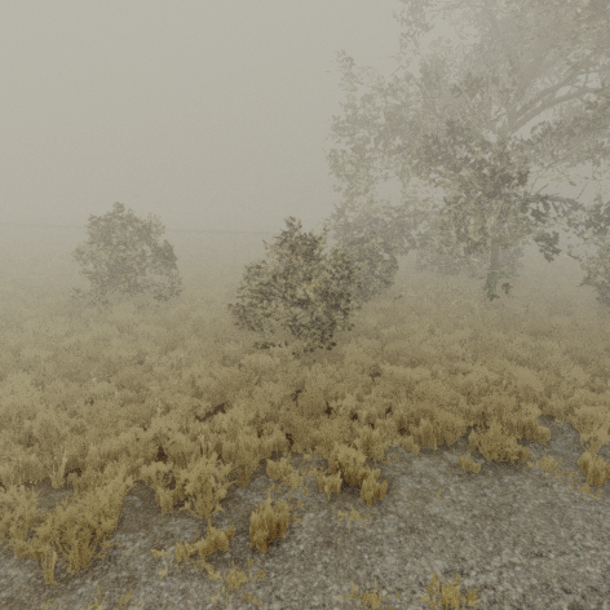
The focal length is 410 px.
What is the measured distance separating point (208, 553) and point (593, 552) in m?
4.24

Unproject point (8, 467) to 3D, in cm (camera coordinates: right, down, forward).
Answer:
(-383, 213, 554)

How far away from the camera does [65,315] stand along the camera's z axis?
496 inches

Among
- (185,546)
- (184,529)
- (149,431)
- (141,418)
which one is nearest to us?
(185,546)

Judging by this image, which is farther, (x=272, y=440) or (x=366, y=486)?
(x=272, y=440)

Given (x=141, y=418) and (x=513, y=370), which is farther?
(x=513, y=370)

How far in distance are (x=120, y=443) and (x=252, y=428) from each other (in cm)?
190

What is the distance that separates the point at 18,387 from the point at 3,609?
13.8 feet

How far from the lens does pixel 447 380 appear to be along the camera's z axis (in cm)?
821

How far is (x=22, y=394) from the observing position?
263 inches

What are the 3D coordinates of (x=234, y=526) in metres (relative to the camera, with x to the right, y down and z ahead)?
(-0.79, 2.55, 4.69)

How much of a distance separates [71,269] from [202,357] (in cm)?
1206

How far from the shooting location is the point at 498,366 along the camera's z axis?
28.9ft

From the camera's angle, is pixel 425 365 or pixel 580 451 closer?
pixel 580 451

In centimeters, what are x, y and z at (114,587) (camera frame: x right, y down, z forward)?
(-179, 268, 393)

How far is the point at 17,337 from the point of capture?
32.5ft

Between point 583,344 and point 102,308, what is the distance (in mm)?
14133

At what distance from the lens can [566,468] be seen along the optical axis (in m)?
5.84

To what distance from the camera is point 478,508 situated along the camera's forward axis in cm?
500

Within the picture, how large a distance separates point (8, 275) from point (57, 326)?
690 cm

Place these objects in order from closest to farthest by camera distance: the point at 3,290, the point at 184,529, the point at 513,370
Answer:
the point at 184,529 < the point at 513,370 < the point at 3,290

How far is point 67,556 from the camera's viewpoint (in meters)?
4.07

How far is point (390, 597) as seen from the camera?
3814 millimetres
